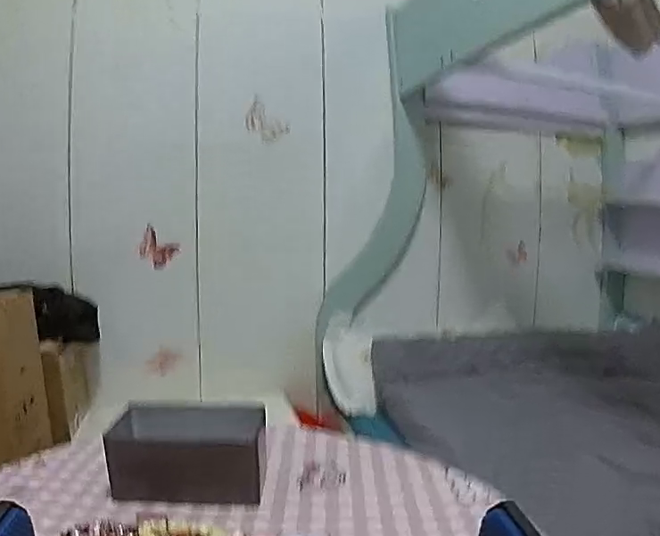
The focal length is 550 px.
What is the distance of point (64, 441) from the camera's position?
1267 mm

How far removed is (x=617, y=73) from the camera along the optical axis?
1862mm

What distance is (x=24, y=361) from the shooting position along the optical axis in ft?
3.489

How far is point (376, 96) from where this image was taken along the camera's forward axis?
173.0cm

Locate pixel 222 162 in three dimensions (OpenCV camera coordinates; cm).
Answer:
(-31.8, -32.4, 163.9)

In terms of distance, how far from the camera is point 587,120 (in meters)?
1.870

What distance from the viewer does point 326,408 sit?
5.412ft

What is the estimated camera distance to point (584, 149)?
1.914 metres

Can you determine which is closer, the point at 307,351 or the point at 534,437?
the point at 534,437

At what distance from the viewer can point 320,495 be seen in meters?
0.477

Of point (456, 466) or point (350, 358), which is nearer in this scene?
point (456, 466)

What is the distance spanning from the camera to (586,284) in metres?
1.952

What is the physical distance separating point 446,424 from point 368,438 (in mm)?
223

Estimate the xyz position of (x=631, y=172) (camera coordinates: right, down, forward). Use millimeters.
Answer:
(1152, -395, 1862)

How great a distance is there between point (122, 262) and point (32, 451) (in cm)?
70.5

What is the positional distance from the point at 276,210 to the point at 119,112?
575 mm

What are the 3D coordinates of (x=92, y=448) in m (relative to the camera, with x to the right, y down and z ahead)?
(-0.268, 0.201, 0.560)

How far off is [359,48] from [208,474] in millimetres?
1564

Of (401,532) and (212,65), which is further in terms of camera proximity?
(212,65)

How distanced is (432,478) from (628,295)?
178.4 cm

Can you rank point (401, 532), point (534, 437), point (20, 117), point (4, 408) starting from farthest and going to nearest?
1. point (20, 117)
2. point (534, 437)
3. point (4, 408)
4. point (401, 532)

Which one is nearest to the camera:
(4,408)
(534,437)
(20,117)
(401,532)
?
(401,532)

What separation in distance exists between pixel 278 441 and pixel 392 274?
4.005 feet
